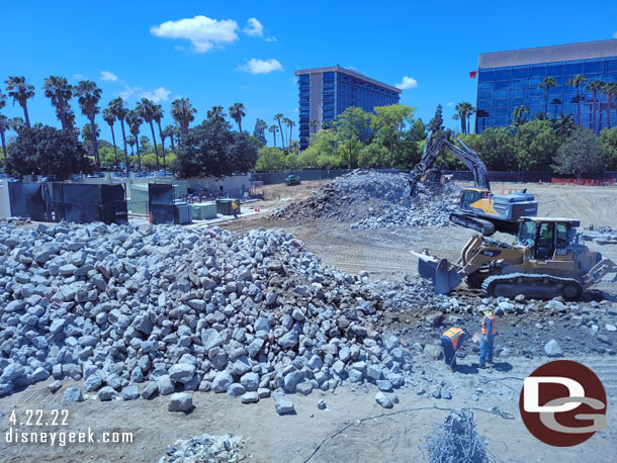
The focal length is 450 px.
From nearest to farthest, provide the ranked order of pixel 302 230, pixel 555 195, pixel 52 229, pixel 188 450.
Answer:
pixel 188 450
pixel 52 229
pixel 302 230
pixel 555 195

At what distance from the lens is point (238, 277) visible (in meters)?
8.84

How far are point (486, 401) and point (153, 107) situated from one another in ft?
194

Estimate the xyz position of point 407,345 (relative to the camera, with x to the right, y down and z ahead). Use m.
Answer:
(1.85, 2.13, 8.41)

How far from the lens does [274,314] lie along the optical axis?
8.18 metres

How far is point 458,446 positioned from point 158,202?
70.2 feet

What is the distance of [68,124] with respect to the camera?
5638cm

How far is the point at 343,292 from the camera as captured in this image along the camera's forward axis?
966 centimetres

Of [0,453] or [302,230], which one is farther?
[302,230]

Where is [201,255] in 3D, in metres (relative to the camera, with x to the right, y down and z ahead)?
(-2.29, 0.51, 9.64)

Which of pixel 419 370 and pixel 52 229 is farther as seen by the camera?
pixel 52 229

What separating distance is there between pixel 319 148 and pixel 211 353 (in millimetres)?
56920

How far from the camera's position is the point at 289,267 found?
32.1 ft

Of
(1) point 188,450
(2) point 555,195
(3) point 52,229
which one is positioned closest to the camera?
(1) point 188,450

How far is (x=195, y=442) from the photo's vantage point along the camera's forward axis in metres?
5.57

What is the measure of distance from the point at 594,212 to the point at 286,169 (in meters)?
42.6

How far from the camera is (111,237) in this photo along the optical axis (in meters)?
10.9

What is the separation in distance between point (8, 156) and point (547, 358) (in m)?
45.1

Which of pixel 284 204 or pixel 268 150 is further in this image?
pixel 268 150

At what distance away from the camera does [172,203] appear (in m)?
23.6

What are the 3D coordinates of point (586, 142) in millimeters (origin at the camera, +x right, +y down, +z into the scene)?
(27516, -8871, 44500)

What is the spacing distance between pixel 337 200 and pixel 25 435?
21.1 m

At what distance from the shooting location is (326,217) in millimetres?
25078
